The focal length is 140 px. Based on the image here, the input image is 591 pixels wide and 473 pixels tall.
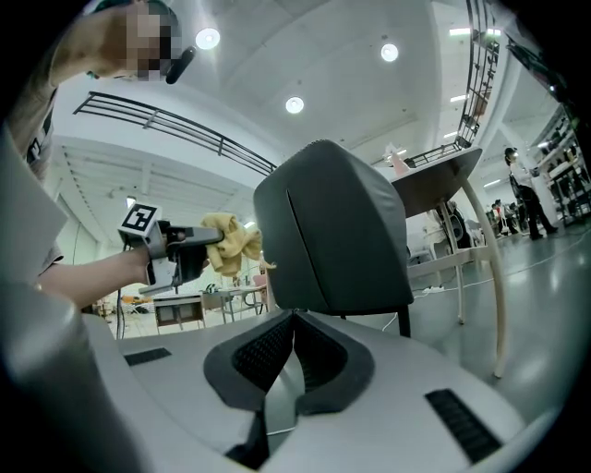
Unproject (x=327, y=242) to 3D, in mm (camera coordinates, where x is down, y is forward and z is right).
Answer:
(8, 301, 70)

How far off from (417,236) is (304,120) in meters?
5.467

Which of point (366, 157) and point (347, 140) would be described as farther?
point (366, 157)

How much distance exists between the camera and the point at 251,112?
3.419 m

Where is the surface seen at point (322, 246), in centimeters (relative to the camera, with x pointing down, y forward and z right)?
(1.6, 30.9, 6.1)

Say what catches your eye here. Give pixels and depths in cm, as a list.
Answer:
- cloth (231, 242): 26.8 cm

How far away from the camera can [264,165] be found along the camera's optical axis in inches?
137.44

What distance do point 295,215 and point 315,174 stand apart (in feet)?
0.357

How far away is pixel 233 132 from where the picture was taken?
300.5 centimetres

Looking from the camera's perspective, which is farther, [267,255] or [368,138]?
[368,138]

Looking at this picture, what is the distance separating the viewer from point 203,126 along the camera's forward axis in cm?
218.8

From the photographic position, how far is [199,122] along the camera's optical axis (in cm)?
219.4

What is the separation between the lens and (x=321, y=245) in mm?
309

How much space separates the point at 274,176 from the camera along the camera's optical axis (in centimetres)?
37.2

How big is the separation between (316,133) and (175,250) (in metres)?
6.847

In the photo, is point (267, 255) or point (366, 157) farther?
point (366, 157)

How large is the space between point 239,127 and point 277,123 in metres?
1.629

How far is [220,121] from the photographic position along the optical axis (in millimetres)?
2726
